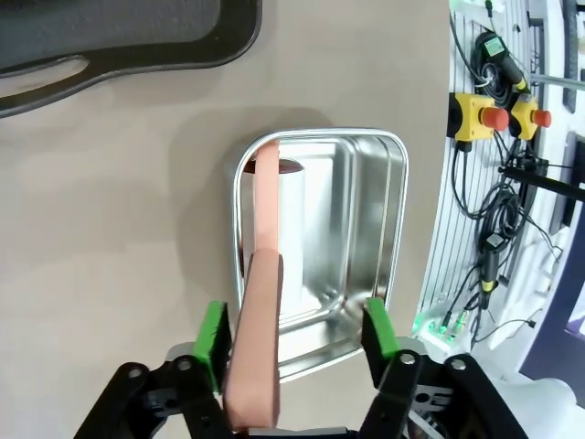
quick check: the spot at (x=299, y=350) or the arched pink handle at (x=263, y=239) closer to cam?

The arched pink handle at (x=263, y=239)

Based on this photo, what's the distance between the arched pink handle at (x=263, y=239) and the spot at (x=260, y=344) in mm?

About 75 millimetres

What's the camera's distance to the spot at (x=272, y=377) in mm?

About 102 millimetres

What distance separates the spot at (x=97, y=60) from the camera in mm?

About 150 millimetres

How far does the camera sit from the spot at (x=456, y=81) in mm?

About 498 millimetres

How much greater is the camera distance to the spot at (x=17, y=273) than to the spot at (x=260, y=344) in mm?

About 57 millimetres

i need the depth for the spot at (x=175, y=169)
Use mm.

About 207 millimetres

